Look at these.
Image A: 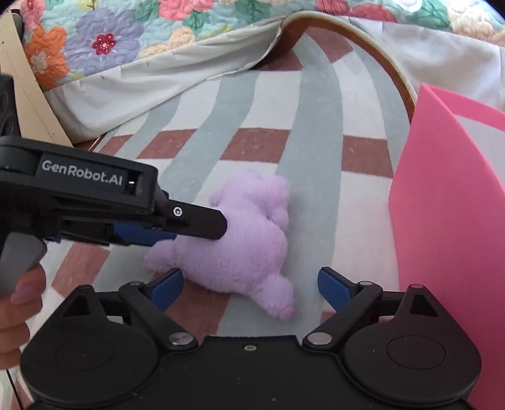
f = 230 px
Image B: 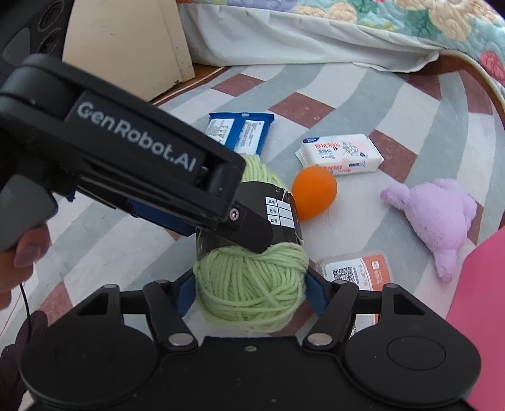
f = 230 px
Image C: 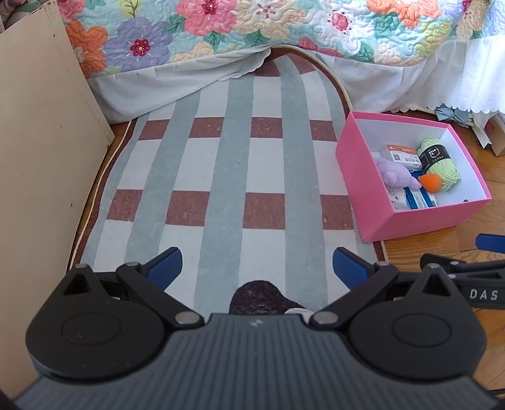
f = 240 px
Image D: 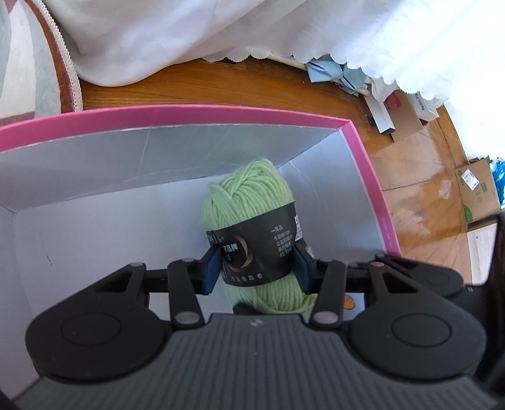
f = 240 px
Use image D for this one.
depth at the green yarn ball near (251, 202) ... 142 mm
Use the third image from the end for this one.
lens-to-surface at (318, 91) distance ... 317 mm
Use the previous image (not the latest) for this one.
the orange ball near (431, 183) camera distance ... 372 mm
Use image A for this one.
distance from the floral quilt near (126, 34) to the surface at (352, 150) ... 421 mm
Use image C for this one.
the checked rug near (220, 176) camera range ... 433 mm
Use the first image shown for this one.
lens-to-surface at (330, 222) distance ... 180 mm
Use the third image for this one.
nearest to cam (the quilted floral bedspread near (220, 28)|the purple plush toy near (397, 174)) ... the purple plush toy
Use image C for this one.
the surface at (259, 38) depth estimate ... 449 mm
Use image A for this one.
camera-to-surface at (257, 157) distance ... 247 mm
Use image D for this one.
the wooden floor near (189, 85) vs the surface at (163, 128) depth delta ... 132 mm
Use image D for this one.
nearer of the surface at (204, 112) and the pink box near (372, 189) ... the surface at (204, 112)
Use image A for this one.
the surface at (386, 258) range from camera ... 152 mm
